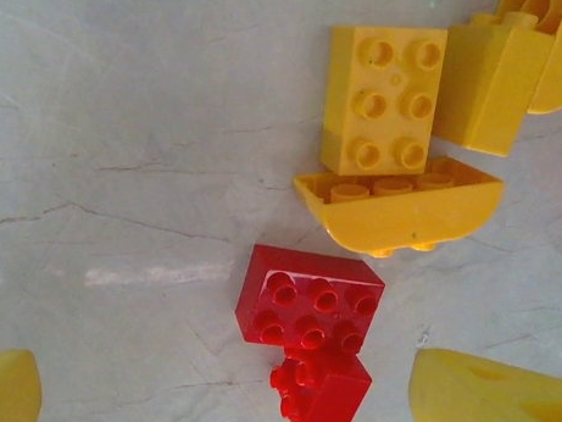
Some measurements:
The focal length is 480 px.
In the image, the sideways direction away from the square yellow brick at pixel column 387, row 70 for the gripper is left.
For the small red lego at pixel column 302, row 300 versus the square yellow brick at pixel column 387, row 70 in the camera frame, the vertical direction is down.
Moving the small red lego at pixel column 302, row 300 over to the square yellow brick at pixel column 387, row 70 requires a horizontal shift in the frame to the right.
